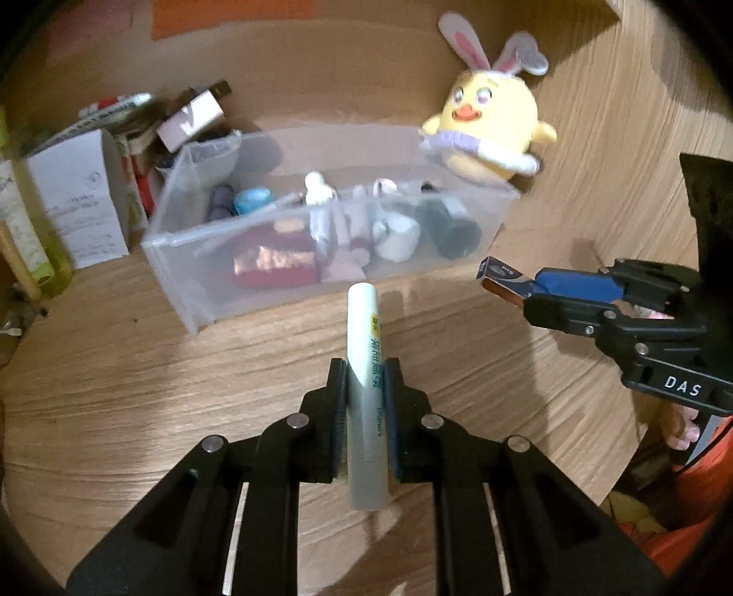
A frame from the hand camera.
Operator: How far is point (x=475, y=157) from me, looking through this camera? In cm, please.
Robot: 30.3
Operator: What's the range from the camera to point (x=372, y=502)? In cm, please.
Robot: 8.8
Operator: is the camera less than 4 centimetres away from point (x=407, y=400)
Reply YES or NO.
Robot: NO.
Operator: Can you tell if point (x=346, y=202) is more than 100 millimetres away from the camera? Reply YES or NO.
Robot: YES.
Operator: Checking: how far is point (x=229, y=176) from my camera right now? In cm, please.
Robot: 23.6
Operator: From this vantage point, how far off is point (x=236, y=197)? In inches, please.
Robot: 9.1
